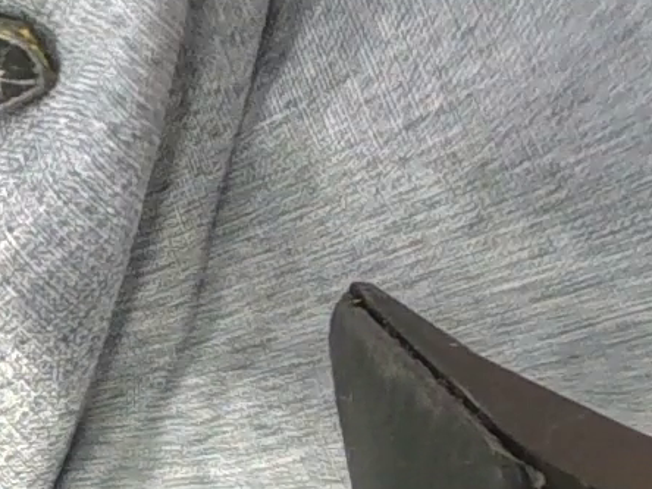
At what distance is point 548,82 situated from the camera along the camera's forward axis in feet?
0.57

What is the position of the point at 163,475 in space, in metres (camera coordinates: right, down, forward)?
(-0.036, 0.051, 0.208)

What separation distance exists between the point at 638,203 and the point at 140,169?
85 millimetres

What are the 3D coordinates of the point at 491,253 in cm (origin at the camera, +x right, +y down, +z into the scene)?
(2.9, 0.1, 18.0)

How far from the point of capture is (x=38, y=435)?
7.26 inches

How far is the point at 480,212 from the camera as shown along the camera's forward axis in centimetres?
18.0

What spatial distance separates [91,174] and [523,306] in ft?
0.27

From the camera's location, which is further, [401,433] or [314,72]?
[314,72]

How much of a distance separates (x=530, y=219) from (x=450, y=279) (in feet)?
0.06

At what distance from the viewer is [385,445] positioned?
123mm

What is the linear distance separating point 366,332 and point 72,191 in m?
0.07

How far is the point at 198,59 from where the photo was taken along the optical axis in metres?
0.18

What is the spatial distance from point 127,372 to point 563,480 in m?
0.13

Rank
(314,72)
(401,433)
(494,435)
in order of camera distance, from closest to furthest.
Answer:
(494,435)
(401,433)
(314,72)

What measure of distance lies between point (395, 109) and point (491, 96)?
0.02m

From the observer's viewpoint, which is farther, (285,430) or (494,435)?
(285,430)

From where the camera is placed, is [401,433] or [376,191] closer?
[401,433]

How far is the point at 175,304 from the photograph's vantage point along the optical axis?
7.69 inches

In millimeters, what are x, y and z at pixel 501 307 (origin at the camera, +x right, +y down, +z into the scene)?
(30, 11, 182)

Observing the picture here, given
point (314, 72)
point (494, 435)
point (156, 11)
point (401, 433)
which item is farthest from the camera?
point (314, 72)

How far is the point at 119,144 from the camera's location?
0.17 meters

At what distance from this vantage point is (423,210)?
7.18 inches

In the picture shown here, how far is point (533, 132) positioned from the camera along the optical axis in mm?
175
